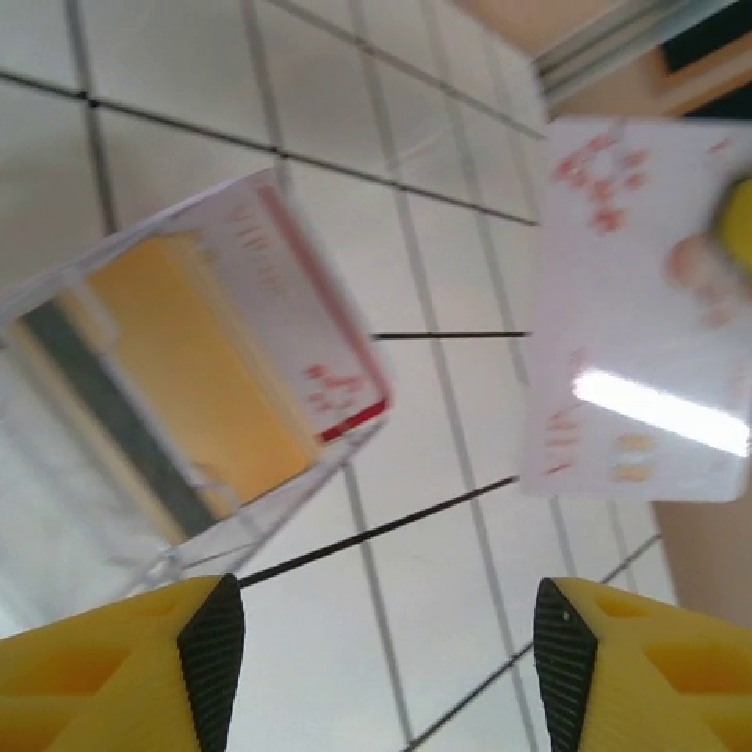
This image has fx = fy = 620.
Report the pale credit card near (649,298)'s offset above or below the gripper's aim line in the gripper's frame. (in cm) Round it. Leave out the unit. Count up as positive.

3

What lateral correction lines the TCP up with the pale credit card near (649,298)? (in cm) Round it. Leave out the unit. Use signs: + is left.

-6

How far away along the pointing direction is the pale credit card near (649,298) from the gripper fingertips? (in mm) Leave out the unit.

64

